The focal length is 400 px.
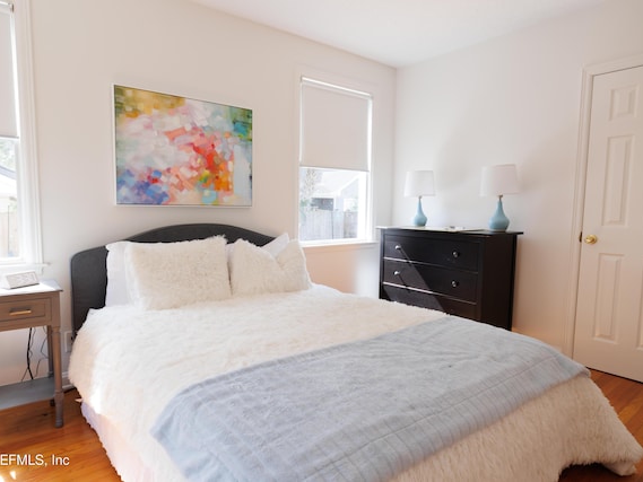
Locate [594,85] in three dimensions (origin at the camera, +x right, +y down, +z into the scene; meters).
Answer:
(1.96, -1.12, 2.96)

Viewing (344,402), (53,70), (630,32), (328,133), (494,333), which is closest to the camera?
(344,402)

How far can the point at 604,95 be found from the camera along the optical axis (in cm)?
292

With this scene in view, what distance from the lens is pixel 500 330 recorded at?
199 cm

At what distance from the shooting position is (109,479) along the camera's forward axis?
66.9 inches

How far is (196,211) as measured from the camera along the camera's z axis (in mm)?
2940

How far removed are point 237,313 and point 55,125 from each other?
1575 mm

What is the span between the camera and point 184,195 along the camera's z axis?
9.26 feet

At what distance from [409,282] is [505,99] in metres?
1.74

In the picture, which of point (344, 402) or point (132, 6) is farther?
point (132, 6)

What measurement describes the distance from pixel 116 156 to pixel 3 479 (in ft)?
5.87

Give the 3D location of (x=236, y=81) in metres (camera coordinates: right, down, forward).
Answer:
(-0.66, -1.23, 3.07)

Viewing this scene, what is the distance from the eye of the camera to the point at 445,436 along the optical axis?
114 centimetres

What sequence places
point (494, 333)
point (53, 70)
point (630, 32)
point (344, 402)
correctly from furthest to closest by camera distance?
1. point (630, 32)
2. point (53, 70)
3. point (494, 333)
4. point (344, 402)

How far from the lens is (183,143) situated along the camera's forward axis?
278cm

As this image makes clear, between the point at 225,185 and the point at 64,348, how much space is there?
1.51m

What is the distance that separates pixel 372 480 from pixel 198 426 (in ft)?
1.62

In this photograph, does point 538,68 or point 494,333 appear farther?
point 538,68

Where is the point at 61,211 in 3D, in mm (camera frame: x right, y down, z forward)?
(-1588, -179, 2387)

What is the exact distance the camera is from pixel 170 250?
2.41 m

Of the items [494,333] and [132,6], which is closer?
[494,333]

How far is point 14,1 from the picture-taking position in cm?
216

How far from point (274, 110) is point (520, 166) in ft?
6.80
